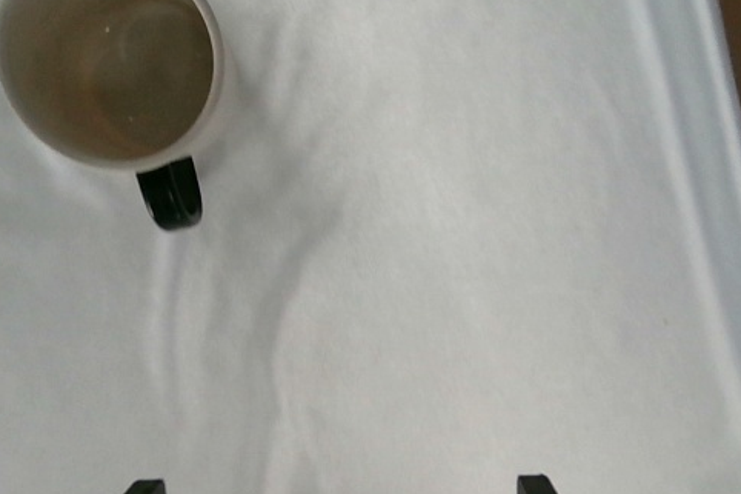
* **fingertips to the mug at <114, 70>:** 27.4 cm
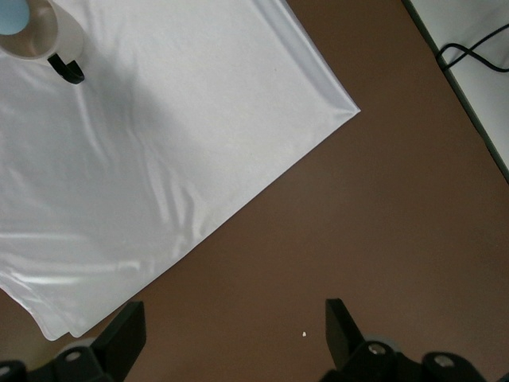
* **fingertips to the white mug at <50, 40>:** 43.9 cm
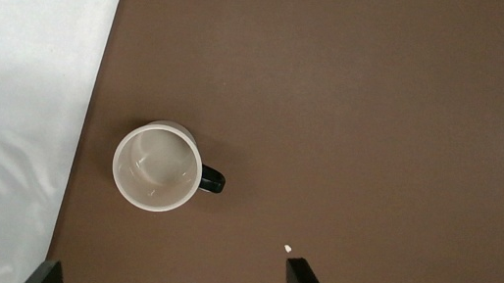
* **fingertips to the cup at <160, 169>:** 33.1 cm
